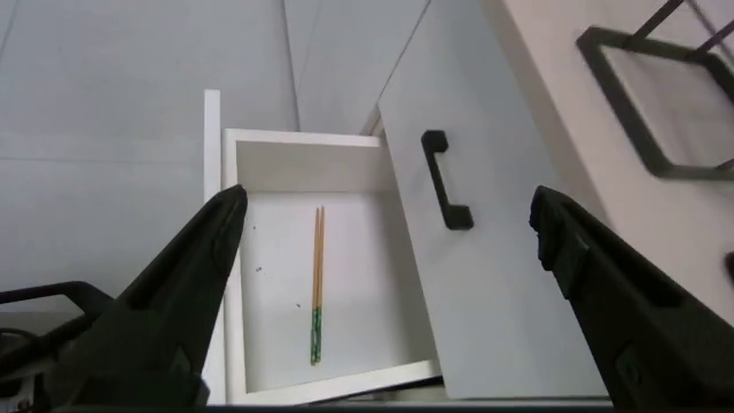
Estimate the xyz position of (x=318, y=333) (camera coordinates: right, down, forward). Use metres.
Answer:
(-0.063, 0.178, 0.524)

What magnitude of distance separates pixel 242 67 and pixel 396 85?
2.792ft

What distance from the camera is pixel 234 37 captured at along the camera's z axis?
3.943 feet

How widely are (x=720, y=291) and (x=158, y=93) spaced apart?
1.20 metres

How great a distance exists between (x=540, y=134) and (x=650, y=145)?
0.06m

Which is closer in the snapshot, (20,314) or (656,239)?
(656,239)

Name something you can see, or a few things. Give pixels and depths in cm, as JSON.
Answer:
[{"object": "drawer", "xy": [231, 149], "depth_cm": 46.5}, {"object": "chopsticks", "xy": [317, 281], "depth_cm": 55.9}]

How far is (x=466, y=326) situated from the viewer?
33.8 cm

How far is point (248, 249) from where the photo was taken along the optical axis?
549mm

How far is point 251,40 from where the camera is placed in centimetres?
121.5

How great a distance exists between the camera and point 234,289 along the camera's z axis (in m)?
0.39

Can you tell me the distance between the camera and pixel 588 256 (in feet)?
0.30

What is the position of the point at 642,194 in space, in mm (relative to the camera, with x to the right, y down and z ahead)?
(164, -8, 214)

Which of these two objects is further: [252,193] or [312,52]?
[312,52]

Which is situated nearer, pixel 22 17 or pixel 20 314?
pixel 20 314

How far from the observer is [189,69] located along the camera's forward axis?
3.621ft

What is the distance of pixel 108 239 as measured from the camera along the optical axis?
84.2 centimetres

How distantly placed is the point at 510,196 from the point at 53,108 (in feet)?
3.77
